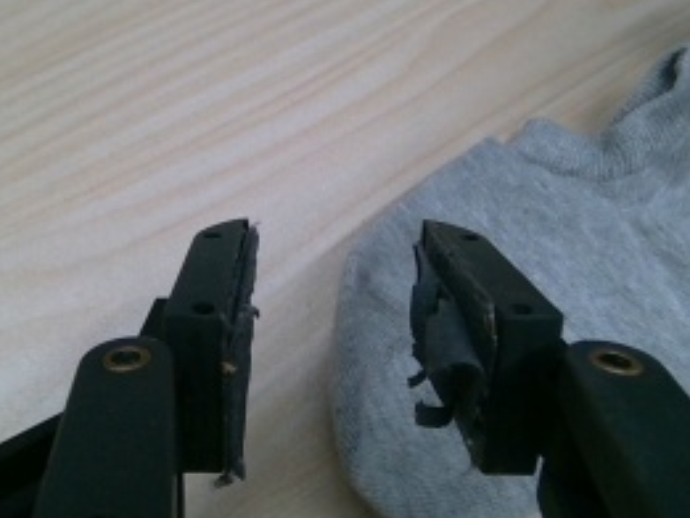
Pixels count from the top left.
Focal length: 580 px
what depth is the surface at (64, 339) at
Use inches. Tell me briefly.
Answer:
Approximately 5.1 inches.
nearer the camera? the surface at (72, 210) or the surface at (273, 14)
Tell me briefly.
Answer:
The surface at (72, 210), I think.
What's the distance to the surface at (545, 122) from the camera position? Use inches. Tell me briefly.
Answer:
Looks like 7.1 inches.
